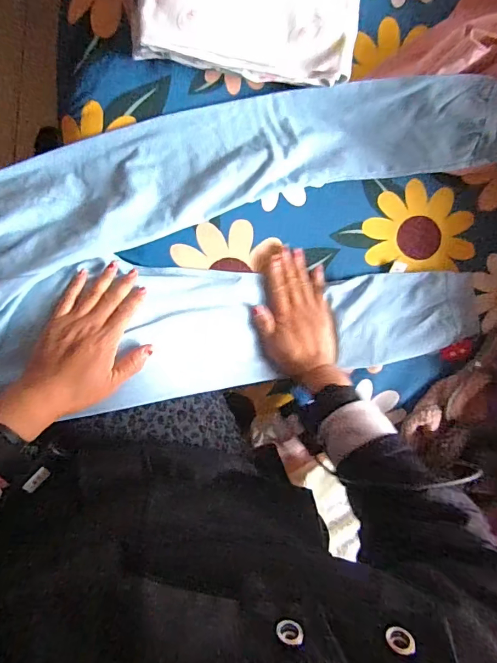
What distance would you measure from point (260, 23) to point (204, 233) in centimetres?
24.7

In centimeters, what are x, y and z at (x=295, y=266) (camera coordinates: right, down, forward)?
(5.8, -8.7, 54.1)

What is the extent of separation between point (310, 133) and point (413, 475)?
0.41m

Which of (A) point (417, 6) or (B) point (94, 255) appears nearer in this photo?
(B) point (94, 255)

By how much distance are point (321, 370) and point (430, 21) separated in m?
0.47

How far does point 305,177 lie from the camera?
52.5 centimetres

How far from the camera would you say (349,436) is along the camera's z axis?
489mm

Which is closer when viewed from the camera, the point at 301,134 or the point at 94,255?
the point at 94,255

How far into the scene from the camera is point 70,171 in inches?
18.90

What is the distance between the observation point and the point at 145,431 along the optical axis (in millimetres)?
437

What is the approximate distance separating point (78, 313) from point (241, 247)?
0.725 feet

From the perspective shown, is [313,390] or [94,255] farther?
[313,390]

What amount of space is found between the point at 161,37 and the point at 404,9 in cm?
32.0

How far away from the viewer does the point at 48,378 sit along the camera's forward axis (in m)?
0.39

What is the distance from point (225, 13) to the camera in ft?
1.42

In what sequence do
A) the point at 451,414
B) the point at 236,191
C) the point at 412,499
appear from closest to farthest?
the point at 412,499 < the point at 236,191 < the point at 451,414

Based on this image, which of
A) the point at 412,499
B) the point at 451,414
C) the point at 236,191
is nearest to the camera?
the point at 412,499

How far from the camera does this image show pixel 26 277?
424 mm

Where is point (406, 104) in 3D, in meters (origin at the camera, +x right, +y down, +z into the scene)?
(0.187, -0.275, 0.494)

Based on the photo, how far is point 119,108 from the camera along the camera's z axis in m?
0.48

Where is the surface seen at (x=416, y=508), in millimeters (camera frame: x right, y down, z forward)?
(155, 163, 426)

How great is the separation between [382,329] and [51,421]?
0.42 metres

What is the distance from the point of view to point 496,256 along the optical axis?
0.60m
